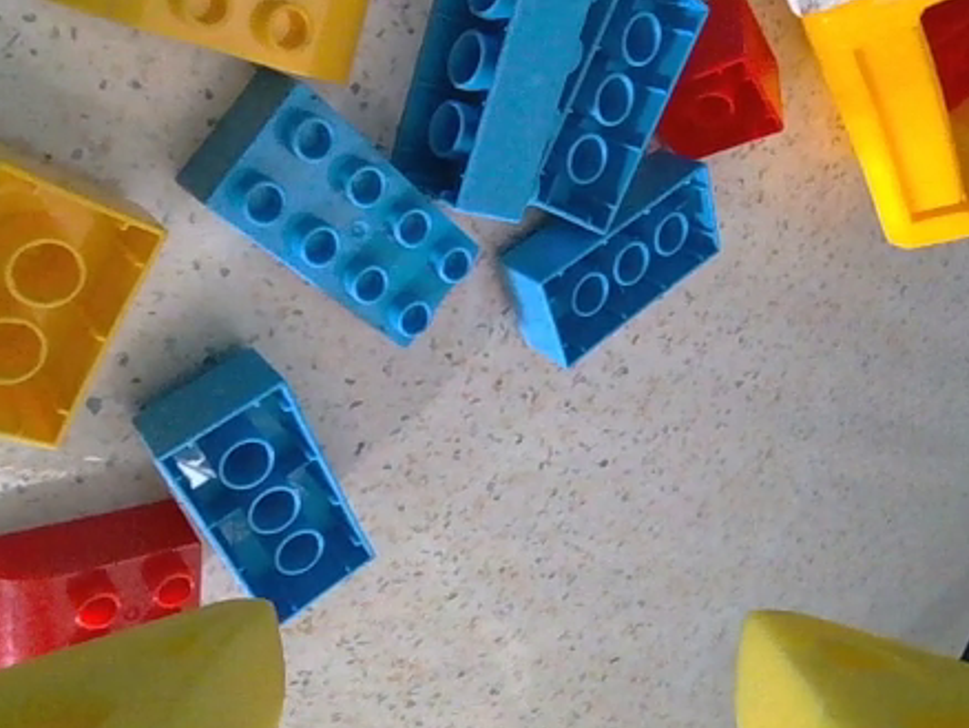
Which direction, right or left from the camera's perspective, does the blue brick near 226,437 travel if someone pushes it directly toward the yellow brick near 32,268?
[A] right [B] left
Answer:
B
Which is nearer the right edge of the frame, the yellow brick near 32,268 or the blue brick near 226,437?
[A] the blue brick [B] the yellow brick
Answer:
A
